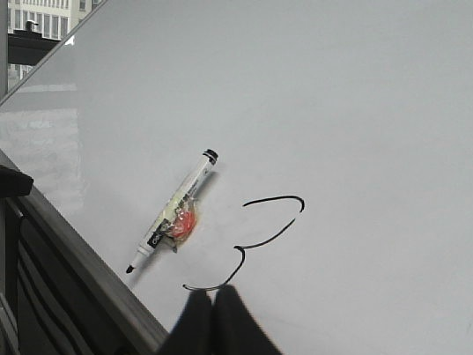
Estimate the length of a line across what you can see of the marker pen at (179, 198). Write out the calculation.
Actual size ≈ 14.0 cm
Edges: (127, 272), (214, 151)
Size in pixels = √((214 - 127)² + (272 - 151)²) = 149 px
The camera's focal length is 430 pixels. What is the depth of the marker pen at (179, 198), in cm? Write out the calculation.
Depth = focal length · actual size / size in pixels = 430 · 14.0 / 149 = 40.4 cm
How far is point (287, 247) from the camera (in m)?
0.341
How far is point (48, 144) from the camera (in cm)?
65.6
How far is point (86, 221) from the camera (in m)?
0.494
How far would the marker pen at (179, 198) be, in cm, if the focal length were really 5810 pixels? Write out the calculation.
Depth = focal length · actual size / size in pixels = 5810 · 14.0 / 149 = 545.9 cm
